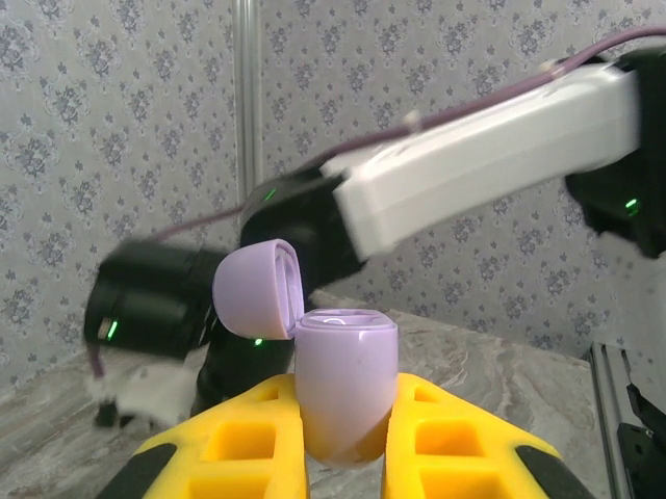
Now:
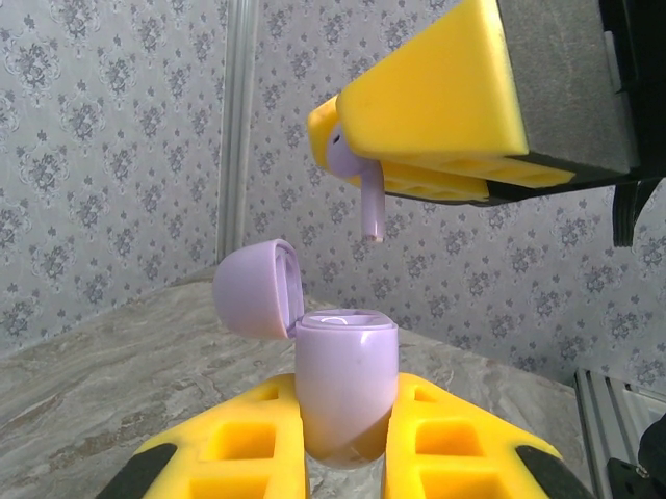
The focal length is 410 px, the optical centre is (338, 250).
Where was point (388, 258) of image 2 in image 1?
[401, 251]
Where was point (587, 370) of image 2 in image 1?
[602, 344]
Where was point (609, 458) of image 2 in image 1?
[620, 424]
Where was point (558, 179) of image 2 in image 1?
moved
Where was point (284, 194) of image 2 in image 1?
hidden
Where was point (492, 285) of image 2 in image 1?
[502, 268]
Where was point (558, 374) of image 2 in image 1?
[574, 350]
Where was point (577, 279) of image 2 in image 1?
[583, 256]
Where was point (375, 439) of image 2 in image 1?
on the gripper
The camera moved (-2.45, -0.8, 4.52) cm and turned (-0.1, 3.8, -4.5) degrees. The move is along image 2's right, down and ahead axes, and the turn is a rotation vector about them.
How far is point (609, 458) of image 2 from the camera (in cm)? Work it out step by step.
In image 1: (620, 424)
Lens distortion: small
Without the rotation = (620, 424) rotated by (0.1, -3.8, 4.5) degrees = (568, 436)
Shift in x = 568 - 609 = -41 px
Pixels from centre = 568 - 338 = 230 px
Depth = (focal length · move right - pixels from centre · move ahead) / shift = (410 · (-2.45) - 230 · 4.52) / (-41) = (-1004.5 - 1039.6) / (-41) = -2044.1 / (-41) = 49.9 cm
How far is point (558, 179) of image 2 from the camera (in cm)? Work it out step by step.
In image 1: it moved, so can't triangulate
Depth by eye ≈ 10.6 cm
